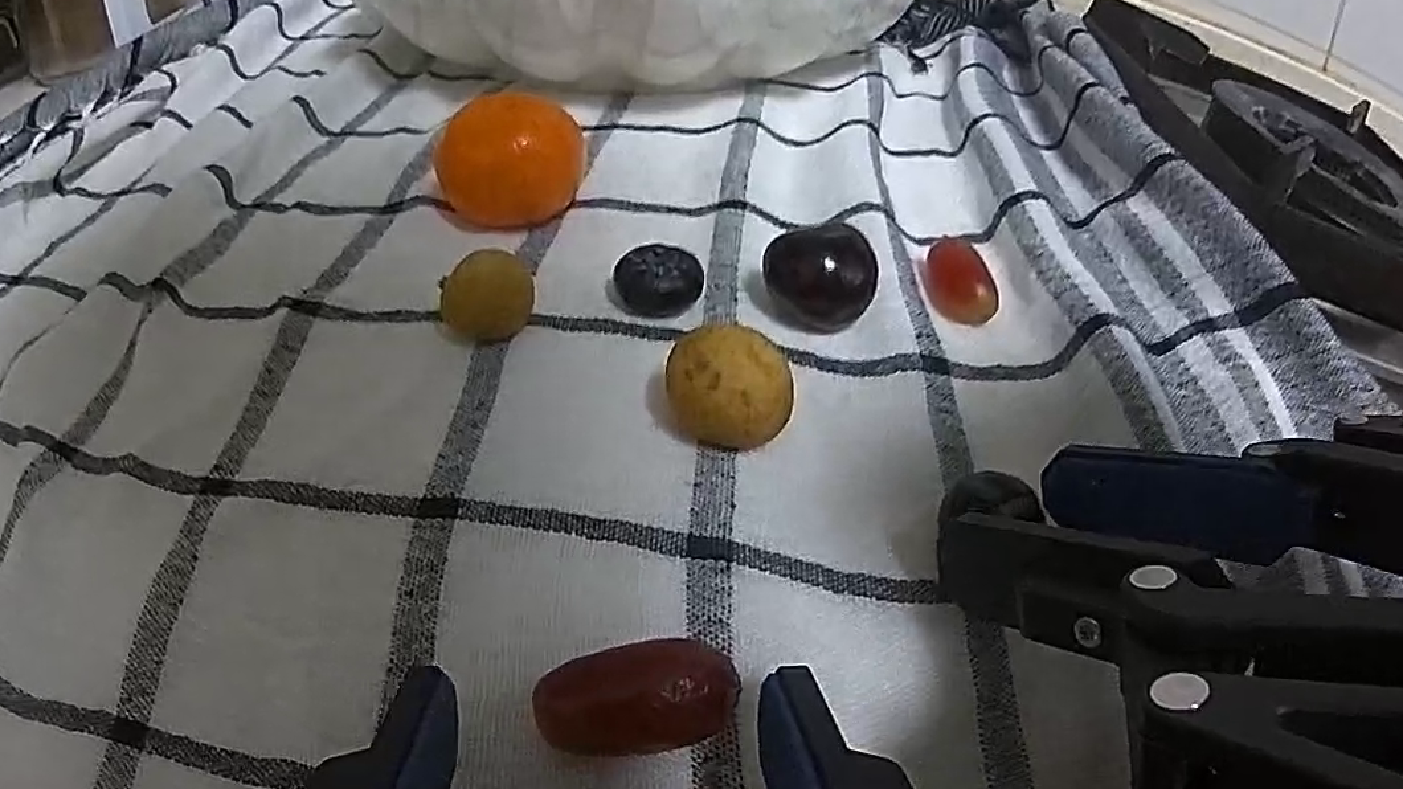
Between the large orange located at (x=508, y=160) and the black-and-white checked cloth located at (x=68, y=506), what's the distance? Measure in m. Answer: 0.147
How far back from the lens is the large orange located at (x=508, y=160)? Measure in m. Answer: 0.214
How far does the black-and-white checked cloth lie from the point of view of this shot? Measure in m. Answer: 0.161
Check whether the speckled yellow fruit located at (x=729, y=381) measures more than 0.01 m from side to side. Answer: Yep
